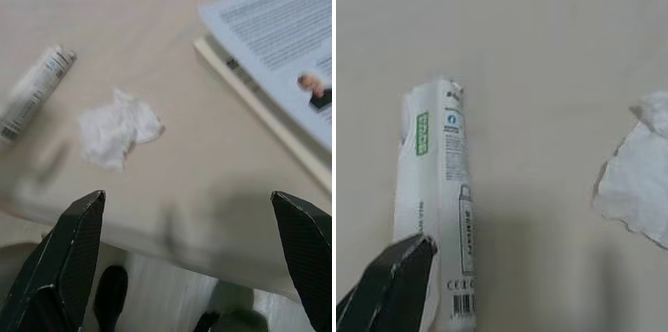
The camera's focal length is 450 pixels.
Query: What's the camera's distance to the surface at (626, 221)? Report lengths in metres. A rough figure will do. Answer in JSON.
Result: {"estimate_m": 0.26}
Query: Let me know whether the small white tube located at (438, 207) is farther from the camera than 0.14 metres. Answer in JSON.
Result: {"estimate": true}
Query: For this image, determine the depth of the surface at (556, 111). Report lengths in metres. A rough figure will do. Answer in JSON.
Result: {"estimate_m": 0.29}
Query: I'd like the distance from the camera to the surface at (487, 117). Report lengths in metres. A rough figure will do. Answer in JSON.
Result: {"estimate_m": 0.29}
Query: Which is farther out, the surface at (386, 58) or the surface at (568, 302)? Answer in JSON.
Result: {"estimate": "surface at (386, 58)"}
